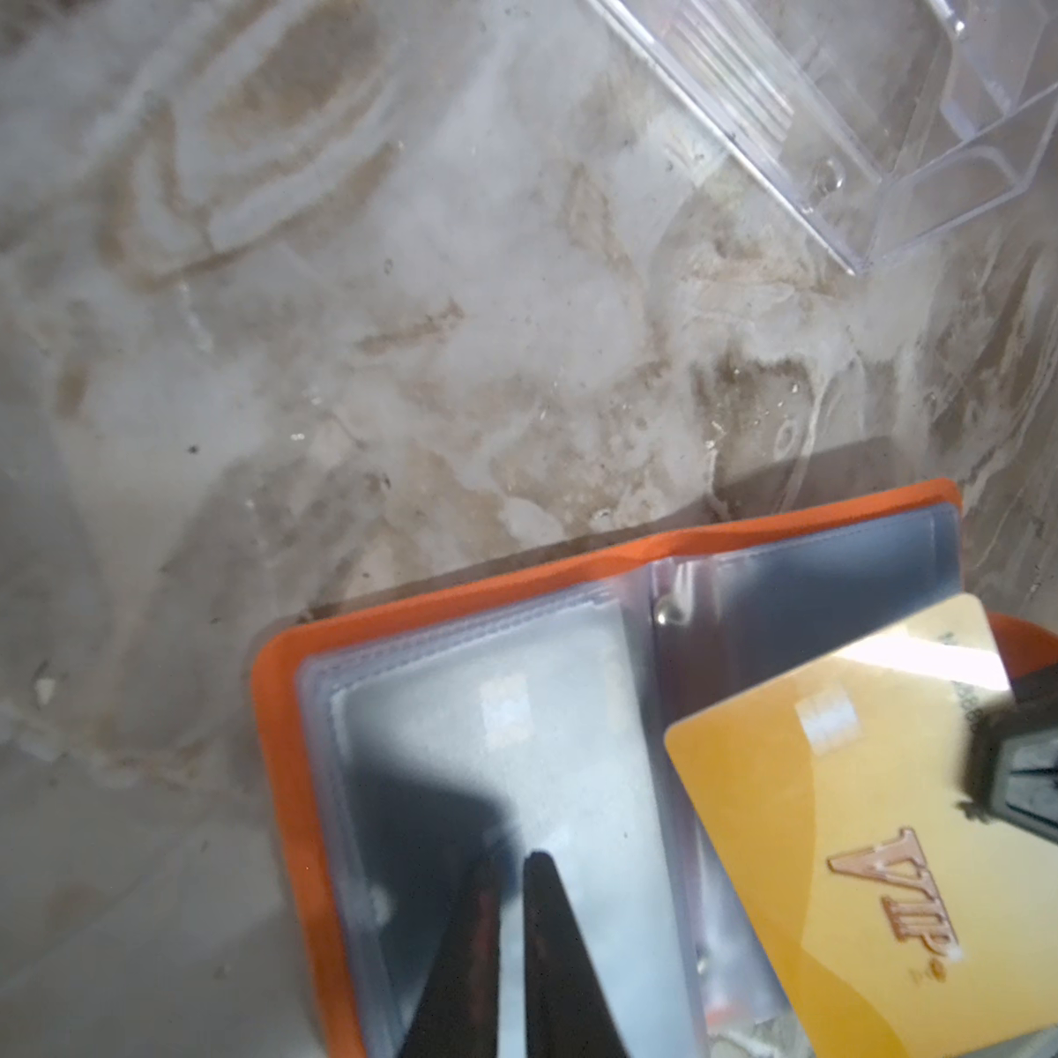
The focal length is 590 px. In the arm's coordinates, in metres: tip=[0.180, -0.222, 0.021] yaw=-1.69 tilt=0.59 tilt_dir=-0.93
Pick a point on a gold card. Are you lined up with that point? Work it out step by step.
Gold card: at (918, 912)
Where the gripper would land: (469, 850)
Error right in the image ~ 0.072 m
Error up in the image ~ -0.010 m
Image right, in the arm's axes = (cos(yaw), sin(yaw)) = (cos(-1.69), sin(-1.69)) = (-0.119, -0.993)
Image up, in the arm's axes = (-sin(yaw), cos(yaw)) = (0.993, -0.119)
Move = error right * image right + error up * image up = 0.072 * (-0.119, -0.993) + (-0.010) * (0.993, -0.119) = (-0.018, -0.070) m
Target = tip + move = (0.180, -0.222) + (-0.018, -0.070) = (0.162, -0.292) m
Distance to move = sqrt((-0.018)**2 + (-0.070)**2) = 0.072 m
Lined up (within 0.02 m)? 0.072 >= 0.02, so no
